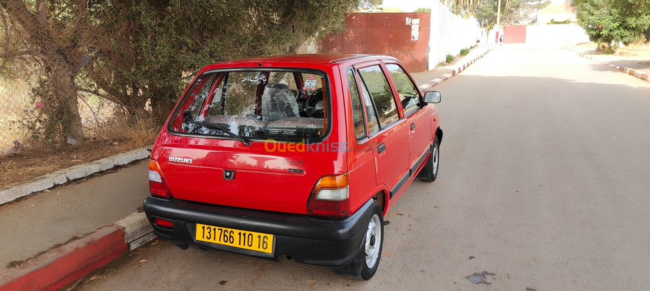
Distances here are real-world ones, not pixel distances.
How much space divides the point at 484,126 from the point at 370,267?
18.9ft

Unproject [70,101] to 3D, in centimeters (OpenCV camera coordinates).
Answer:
(-320, -56, 537)

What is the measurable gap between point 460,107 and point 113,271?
8526 millimetres

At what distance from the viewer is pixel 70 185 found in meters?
4.50

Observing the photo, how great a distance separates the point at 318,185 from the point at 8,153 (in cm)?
457

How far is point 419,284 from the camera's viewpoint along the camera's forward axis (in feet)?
9.58

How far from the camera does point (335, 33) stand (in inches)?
567

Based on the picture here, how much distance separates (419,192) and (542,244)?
1.46 metres

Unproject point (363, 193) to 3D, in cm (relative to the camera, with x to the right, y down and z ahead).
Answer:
(25, 31, 274)

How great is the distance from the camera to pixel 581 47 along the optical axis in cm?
3684

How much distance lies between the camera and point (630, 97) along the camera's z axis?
10711 millimetres

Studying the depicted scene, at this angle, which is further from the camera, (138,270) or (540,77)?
(540,77)

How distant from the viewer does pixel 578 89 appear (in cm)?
1231

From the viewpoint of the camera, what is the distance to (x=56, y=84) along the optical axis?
516 centimetres

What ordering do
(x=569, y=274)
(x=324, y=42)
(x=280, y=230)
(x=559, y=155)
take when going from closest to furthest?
(x=280, y=230)
(x=569, y=274)
(x=559, y=155)
(x=324, y=42)

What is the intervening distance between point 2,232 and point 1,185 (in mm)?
992

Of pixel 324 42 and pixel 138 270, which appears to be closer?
pixel 138 270

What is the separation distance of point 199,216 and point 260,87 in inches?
41.5

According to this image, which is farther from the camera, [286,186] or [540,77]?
[540,77]

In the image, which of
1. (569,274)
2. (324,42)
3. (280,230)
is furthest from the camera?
(324,42)

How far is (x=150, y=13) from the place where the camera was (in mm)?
5234

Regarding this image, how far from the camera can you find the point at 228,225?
2635 millimetres

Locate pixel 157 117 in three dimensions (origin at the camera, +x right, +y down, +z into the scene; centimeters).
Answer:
(-250, -42, 635)
